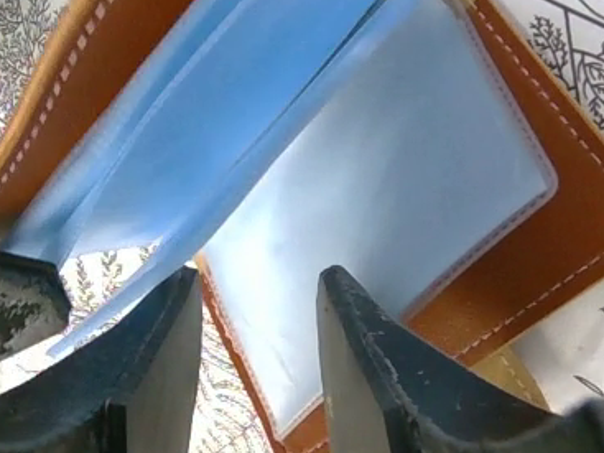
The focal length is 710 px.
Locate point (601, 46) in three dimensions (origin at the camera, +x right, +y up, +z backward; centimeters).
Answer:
(5.6, 3.4, -13.6)

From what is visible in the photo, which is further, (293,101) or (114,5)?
(293,101)

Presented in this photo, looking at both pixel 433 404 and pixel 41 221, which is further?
pixel 41 221

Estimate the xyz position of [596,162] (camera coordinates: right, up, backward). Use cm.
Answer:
(5.2, 1.2, -13.0)

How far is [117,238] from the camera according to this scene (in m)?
0.14

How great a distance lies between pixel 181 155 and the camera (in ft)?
0.43

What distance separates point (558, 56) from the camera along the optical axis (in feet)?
0.46

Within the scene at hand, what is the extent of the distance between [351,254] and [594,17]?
0.07m

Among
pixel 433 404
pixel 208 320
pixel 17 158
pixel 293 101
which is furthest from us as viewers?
pixel 208 320

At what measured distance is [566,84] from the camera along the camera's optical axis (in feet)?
0.46

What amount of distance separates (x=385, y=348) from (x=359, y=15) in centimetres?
6.3

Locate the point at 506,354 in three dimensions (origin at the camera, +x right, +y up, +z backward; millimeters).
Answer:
(41, -26, -149)

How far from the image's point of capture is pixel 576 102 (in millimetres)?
139

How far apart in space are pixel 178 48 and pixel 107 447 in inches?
2.44

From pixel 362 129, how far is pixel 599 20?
0.05m

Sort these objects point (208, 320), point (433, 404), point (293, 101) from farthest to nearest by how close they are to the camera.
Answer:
point (208, 320) > point (293, 101) > point (433, 404)

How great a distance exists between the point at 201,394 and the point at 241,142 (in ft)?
0.31

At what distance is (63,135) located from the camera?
0.12 metres

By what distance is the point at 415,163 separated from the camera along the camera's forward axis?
5.40 inches

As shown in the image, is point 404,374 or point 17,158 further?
point 17,158

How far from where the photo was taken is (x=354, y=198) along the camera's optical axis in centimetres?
14.5

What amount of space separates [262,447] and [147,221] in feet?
0.27

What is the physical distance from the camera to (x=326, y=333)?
0.13m
